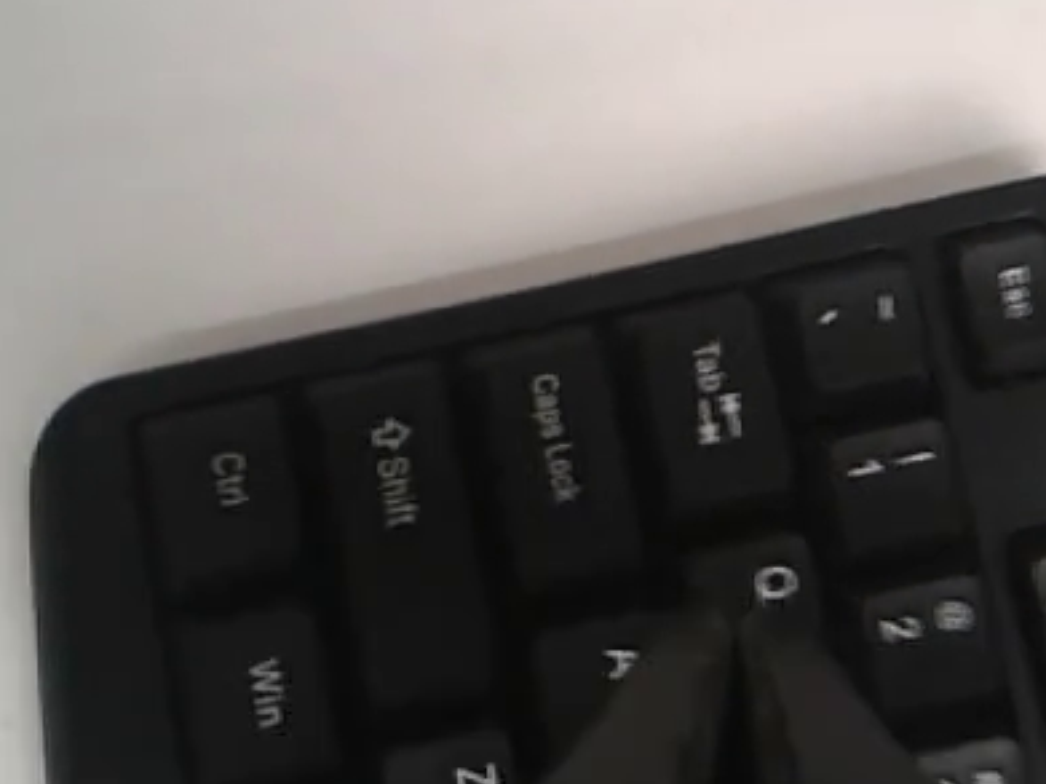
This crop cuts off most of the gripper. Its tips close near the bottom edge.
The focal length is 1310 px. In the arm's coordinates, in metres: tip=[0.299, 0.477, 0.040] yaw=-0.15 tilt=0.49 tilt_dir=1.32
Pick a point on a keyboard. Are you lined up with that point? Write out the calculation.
Keyboard: pixel (359, 565)
Going straight down, the gripper lands at: (703, 721)
Error right in the picture ≈ -0.040 m
Error up in the picture ≈ 0.018 m
Picture right, in the arm's axes = (cos(yaw), sin(yaw)) = (cos(-0.15), sin(-0.15)) = (0.989, -0.149)
Picture up, in the arm's axes = (-sin(yaw), cos(yaw)) = (0.149, 0.989)
Move = error right × picture right + error up × picture up = -0.040 × (0.989, -0.149) + 0.018 × (0.149, 0.989) = (-0.037, 0.024) m
Target = tip + move = (0.299, 0.477) + (-0.037, 0.024) = (0.262, 0.501) m
Length of the move = √((-0.037)² + 0.024²) = 0.044 m
Lined up (within 0.02 m)? 0.044 ≥ 0.02, so no
